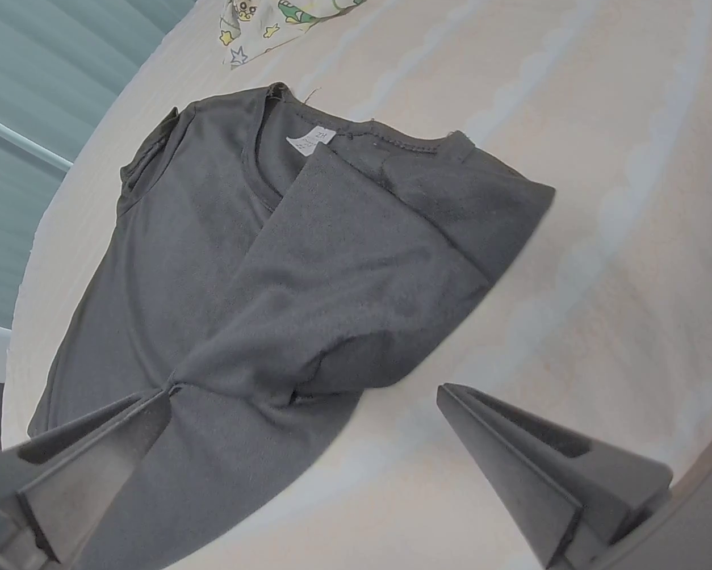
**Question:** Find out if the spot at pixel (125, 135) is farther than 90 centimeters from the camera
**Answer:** nope

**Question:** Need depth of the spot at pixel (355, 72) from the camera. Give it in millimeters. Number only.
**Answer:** 187

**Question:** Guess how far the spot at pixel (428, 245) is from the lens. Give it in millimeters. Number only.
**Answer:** 128

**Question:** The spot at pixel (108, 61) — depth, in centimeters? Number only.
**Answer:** 79.3

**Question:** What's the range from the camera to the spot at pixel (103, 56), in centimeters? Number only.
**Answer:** 76.2

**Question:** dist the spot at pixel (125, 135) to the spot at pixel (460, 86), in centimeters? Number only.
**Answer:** 64.4

